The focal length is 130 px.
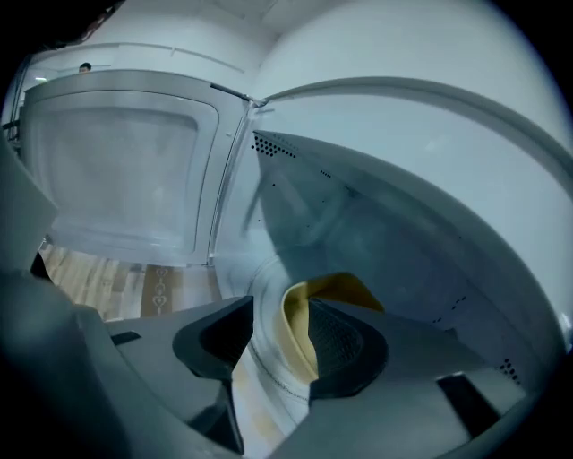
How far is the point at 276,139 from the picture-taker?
0.413 ft

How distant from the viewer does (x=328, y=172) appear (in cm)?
19.3

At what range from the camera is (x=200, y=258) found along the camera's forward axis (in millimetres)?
192

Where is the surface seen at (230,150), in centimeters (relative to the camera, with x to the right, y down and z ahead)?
(-5.7, -8.3, 12.3)

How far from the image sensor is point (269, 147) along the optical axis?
134mm

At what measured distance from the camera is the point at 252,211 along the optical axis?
0.199 meters

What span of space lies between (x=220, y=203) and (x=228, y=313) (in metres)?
0.129

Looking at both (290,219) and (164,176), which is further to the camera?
(290,219)

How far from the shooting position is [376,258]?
262mm

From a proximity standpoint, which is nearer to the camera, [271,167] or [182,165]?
[182,165]

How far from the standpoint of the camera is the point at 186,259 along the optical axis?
0.601ft

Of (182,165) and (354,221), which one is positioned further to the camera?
(354,221)

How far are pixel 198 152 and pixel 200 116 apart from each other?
36mm

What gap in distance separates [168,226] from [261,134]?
162 mm

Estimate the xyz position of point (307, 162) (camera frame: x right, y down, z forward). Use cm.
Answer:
(2.9, -8.9, 16.7)

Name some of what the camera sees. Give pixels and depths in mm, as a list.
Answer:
- microwave [384,224]: 245 mm

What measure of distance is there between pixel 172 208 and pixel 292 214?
0.186m

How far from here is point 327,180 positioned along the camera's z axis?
0.210 meters
